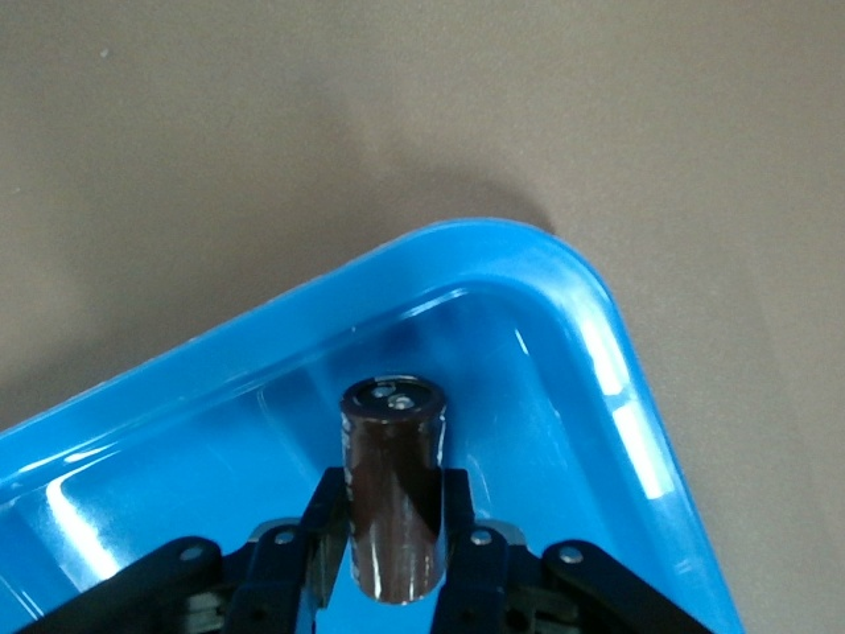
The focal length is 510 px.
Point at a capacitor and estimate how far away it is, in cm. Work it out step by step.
Position in the image: (392, 490)
Edge pixels: (393, 375), (393, 604)
Apparent size = 604 - 375 = 229 px
True size: about 6.6 cm
Distance = focal length * true size / apparent size = 510 * 6.6 / 229 = 14.7 cm
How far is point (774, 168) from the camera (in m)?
0.136
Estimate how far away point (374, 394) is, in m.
0.144
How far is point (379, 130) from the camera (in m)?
0.139
